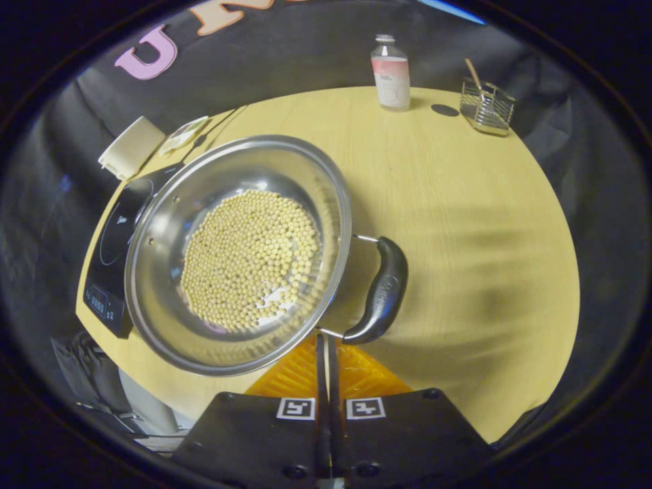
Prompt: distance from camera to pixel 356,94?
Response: ~36.2 cm

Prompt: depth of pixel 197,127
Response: ~44.5 cm

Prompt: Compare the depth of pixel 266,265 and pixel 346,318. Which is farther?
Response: Pixel 266,265

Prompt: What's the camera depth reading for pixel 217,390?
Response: ~16.7 cm

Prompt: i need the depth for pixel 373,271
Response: ~19.6 cm

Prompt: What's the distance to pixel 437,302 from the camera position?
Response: ~17.1 cm

